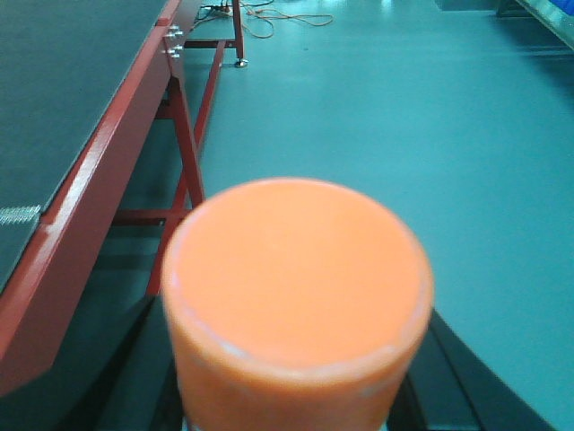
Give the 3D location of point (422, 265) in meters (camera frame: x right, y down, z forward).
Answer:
(0.029, 0.014, 0.088)

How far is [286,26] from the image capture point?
2768 millimetres

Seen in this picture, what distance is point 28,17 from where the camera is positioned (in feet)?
2.697

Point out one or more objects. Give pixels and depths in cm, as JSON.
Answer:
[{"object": "plain orange cylinder", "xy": [296, 269], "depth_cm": 8.6}]

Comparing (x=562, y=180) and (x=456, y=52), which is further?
(x=456, y=52)

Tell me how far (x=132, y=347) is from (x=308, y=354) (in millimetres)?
44

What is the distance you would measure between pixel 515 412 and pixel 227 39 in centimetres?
243.9

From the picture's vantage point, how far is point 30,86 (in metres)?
0.740

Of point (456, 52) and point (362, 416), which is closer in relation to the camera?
point (362, 416)

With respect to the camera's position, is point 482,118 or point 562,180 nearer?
point 562,180

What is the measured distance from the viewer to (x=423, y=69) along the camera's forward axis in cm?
234.6

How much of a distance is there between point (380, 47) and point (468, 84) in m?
0.561

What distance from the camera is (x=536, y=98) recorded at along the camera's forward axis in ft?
6.983

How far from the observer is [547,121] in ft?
6.535

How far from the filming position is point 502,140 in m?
1.901

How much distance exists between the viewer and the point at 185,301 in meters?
0.079

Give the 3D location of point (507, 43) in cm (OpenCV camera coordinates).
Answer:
(132.1, -87.1, 254.4)

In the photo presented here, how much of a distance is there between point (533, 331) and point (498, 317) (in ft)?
0.311
